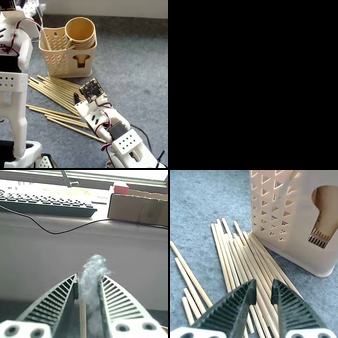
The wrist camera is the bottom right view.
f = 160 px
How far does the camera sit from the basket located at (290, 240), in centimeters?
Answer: 21.2 centimeters
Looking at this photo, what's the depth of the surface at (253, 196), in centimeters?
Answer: 20.0 centimeters
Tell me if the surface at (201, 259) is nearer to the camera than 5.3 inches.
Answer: no
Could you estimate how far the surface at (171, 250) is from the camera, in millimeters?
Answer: 254 millimeters
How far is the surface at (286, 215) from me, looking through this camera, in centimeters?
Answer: 18.4 centimeters
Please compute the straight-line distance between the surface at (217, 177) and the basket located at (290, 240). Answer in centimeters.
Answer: 25.5 centimeters
